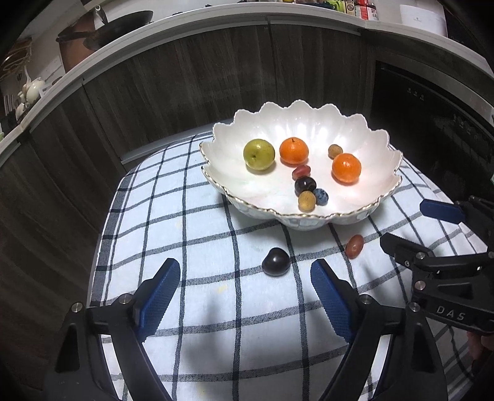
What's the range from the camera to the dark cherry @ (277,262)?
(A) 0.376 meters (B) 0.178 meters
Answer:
(B) 0.178 meters
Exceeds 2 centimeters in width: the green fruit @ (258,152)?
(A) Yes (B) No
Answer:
(A) Yes
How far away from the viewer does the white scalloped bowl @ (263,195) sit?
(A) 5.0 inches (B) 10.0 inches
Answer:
(B) 10.0 inches
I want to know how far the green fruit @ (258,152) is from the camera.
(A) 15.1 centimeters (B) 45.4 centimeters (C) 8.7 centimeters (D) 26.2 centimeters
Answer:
(D) 26.2 centimeters
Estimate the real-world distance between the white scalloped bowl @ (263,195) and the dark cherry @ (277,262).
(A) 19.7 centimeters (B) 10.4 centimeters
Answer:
(B) 10.4 centimeters
